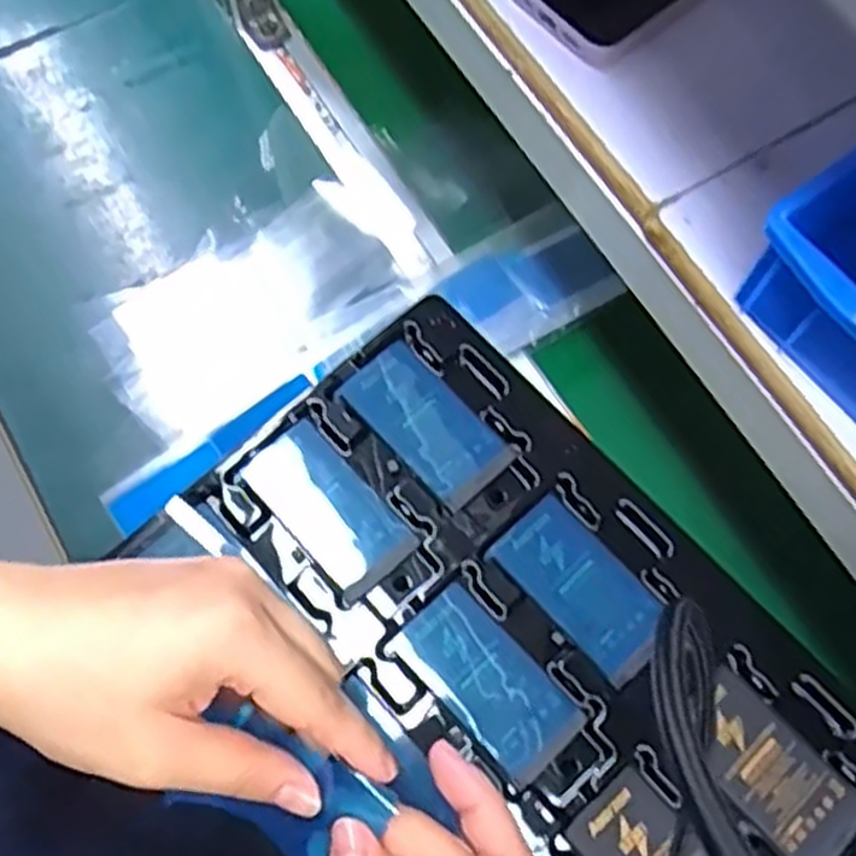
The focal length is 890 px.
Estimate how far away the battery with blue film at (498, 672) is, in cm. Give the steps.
Edges: (420, 612), (556, 756)
True span ≈ 8.7 cm
Span in the image = √((556 - 420)² + (756 - 612)²) = 198 px
Distance = focal length · true span / span in the image = 890 · 8.7 / 198 = 39.1 cm
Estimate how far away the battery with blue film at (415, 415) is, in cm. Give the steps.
Edges: (364, 365), (486, 485)
True span ≈ 8.3 cm
Span in the image = √((486 - 364)² + (485 - 365)²) = 171 px
Distance = focal length · true span / span in the image = 890 · 8.3 / 171 = 43.2 cm
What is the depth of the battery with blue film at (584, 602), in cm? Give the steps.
Edges: (512, 525), (647, 662)
True span ≈ 8.7 cm
Span in the image = √((647 - 512)² + (662 - 525)²) = 192 px
Distance = focal length · true span / span in the image = 890 · 8.7 / 192 = 40.3 cm
